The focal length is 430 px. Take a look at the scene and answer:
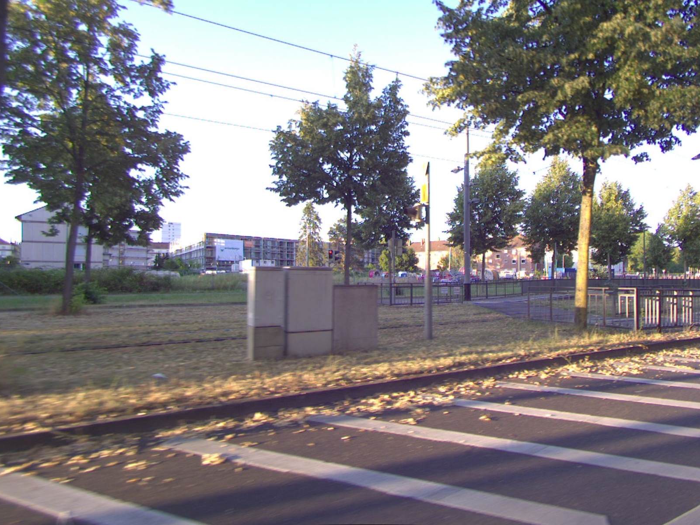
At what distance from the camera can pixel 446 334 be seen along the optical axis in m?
8.71

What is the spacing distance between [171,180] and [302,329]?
1073 cm

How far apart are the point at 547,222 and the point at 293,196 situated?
1250 inches

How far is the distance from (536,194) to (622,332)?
125 feet

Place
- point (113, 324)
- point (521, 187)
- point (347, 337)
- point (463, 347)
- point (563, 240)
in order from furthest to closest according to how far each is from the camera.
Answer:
point (563, 240) > point (521, 187) > point (113, 324) > point (347, 337) > point (463, 347)

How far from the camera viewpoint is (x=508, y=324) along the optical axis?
396 inches

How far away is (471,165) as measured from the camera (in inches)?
328

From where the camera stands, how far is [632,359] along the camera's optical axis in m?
6.66

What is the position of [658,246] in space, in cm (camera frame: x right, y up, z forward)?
(3901, 197, 5265)

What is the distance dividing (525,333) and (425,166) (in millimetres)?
3908

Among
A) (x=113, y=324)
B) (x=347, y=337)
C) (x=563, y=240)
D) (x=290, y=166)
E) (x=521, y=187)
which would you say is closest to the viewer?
(x=347, y=337)

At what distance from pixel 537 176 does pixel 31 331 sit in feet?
144

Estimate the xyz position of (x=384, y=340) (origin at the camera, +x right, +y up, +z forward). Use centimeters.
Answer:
(68, -146, 841)

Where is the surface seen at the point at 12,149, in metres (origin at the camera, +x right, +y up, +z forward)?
(-10.60, 3.42, 14.13)

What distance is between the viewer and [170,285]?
121 feet

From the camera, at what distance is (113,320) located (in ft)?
37.8

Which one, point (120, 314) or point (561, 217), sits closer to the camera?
point (120, 314)

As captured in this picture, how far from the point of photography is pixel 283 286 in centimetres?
675

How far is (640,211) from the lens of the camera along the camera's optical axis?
46.3 metres

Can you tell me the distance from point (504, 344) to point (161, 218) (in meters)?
23.4

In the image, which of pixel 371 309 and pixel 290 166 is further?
pixel 290 166

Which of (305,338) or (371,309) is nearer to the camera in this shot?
(305,338)

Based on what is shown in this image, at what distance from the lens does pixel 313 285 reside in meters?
6.88
